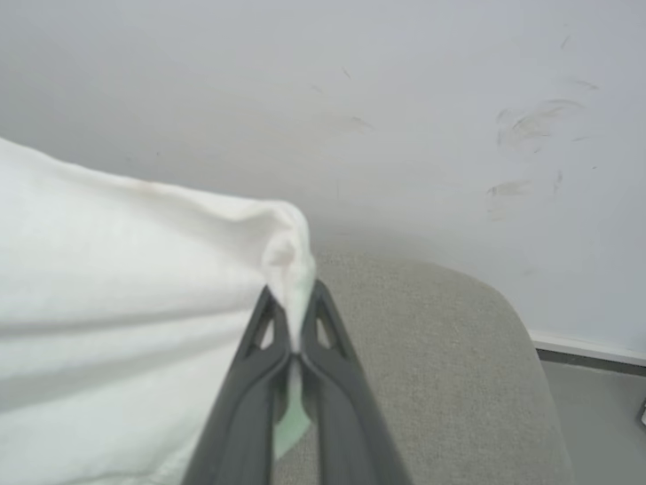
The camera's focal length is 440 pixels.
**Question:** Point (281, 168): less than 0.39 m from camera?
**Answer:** no

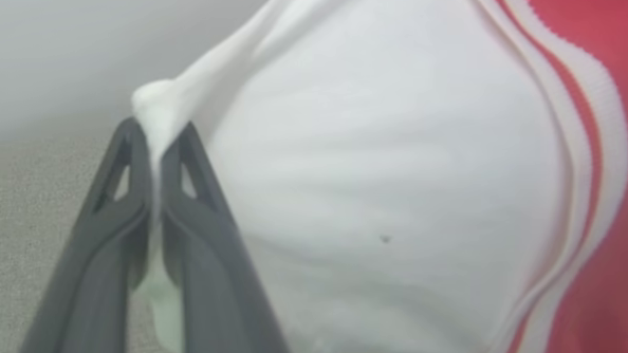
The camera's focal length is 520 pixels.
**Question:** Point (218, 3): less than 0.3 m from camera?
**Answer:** no

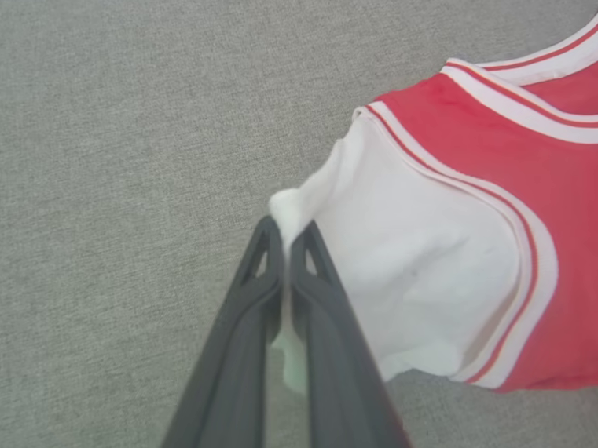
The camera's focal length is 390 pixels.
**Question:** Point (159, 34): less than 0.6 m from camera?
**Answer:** yes

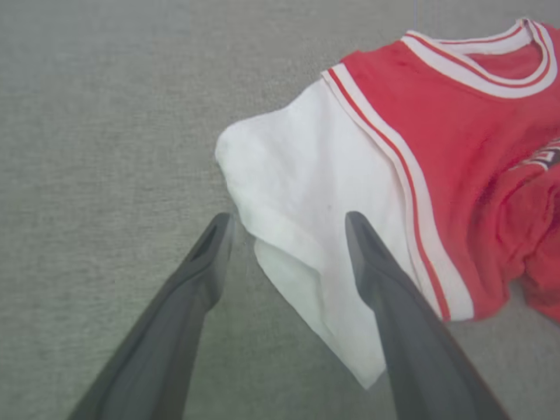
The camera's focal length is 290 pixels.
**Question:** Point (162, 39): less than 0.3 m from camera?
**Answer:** yes

